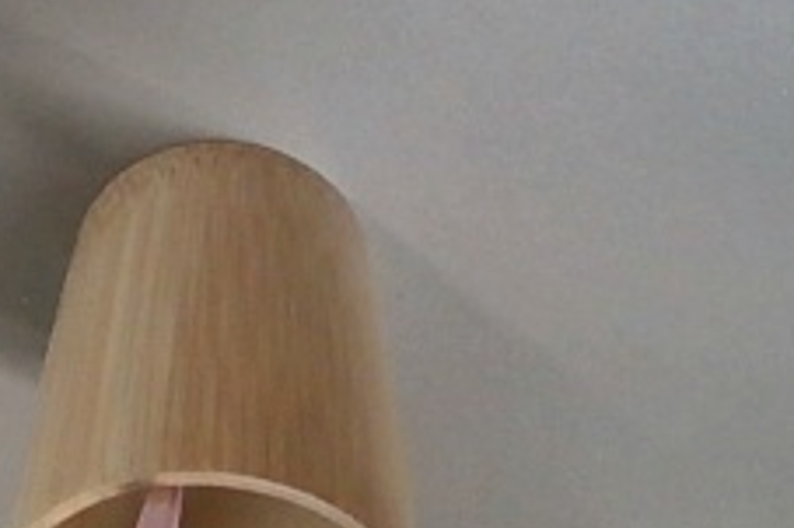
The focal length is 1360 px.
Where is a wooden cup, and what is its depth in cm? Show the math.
Pixel: (211, 365)
Opposite edges: (43, 389), (405, 469)
Span in pixels = sqrt((405 - 43)^2 + (469 - 389)^2) = 371 px
Actual span ≈ 7.7 cm
Distance from the camera = focal length * actual span / span in pixels = 1360 * 7.7 / 371 = 28.2 cm
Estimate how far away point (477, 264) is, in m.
0.354
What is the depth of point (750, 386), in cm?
37.0
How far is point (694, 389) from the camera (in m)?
0.372
